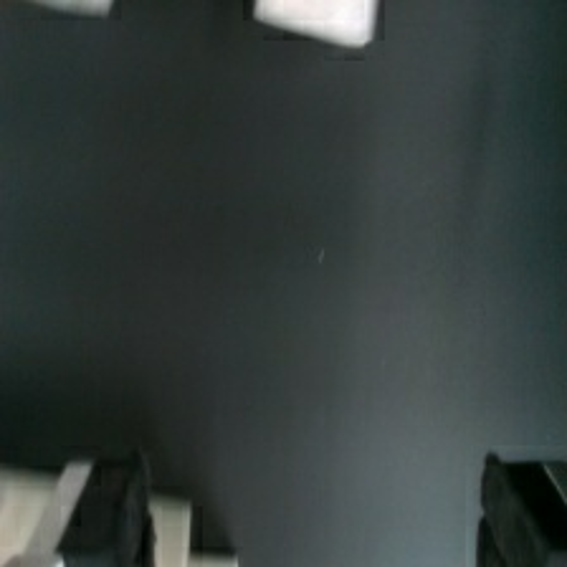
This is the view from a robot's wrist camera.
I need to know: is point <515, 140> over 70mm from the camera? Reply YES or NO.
YES
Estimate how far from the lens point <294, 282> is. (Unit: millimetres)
157mm
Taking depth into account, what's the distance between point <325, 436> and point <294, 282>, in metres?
0.042m
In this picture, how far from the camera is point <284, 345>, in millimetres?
162mm
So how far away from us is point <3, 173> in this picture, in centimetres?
14.2cm
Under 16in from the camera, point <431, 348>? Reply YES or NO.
YES
